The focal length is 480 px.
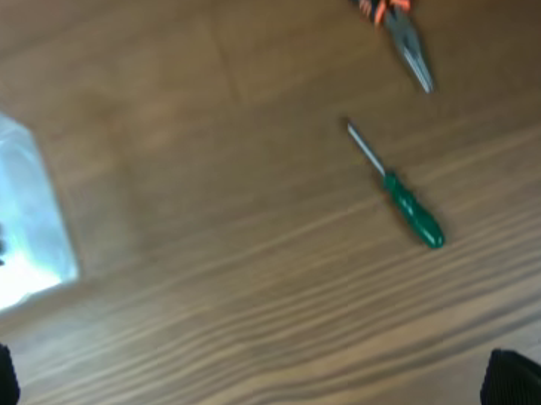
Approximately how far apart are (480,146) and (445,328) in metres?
0.154

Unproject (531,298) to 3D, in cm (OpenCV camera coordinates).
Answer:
(20.8, 7.7, 39.5)

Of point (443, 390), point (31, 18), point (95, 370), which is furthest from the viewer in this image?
point (31, 18)

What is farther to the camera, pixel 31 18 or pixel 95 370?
pixel 31 18

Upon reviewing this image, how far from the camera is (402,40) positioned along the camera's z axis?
419mm

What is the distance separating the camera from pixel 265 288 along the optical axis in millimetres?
417

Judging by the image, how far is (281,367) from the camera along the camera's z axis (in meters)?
0.409

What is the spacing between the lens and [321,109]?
1.398ft

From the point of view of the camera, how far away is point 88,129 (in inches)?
17.58

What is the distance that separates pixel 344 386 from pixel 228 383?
97 mm

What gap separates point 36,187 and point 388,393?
0.344 m

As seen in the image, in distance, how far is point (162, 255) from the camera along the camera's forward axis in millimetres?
428

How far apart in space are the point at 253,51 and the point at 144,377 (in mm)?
307

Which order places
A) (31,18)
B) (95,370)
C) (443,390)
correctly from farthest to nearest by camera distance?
(31,18) > (95,370) > (443,390)

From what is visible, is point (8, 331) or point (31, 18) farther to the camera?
point (31, 18)

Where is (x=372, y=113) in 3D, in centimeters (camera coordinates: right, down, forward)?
(8.8, -7.7, 42.1)

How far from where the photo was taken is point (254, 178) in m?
0.426

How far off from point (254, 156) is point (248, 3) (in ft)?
0.475

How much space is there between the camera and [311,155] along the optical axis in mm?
423

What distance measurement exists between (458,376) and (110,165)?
34.9cm

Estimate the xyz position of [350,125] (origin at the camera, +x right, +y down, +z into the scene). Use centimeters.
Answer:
(6.9, -6.7, 42.1)

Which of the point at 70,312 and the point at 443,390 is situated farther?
the point at 70,312

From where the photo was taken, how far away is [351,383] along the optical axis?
0.402 metres
